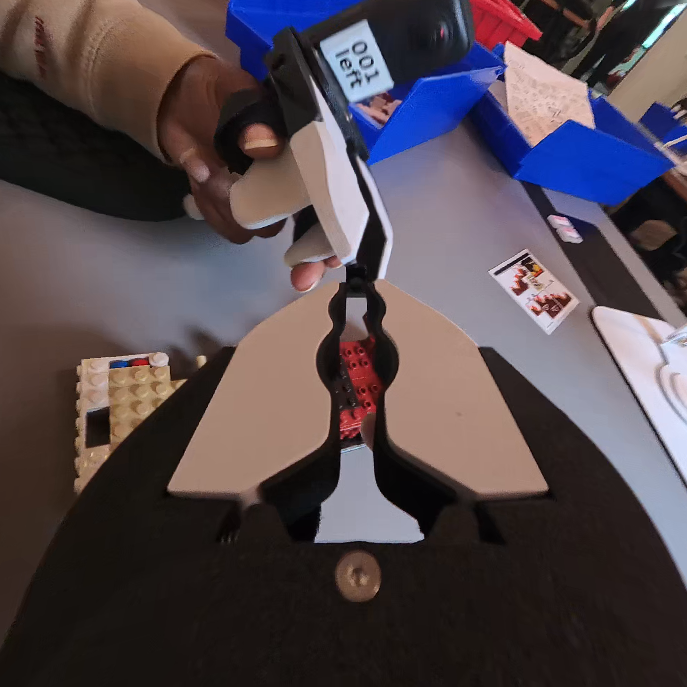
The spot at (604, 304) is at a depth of 43.4 centimeters.
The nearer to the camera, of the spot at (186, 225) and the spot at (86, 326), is the spot at (86, 326).
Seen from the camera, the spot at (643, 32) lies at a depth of 320.9 centimeters.
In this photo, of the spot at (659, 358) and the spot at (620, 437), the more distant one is the spot at (659, 358).
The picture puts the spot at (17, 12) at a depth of 21.7 centimeters.
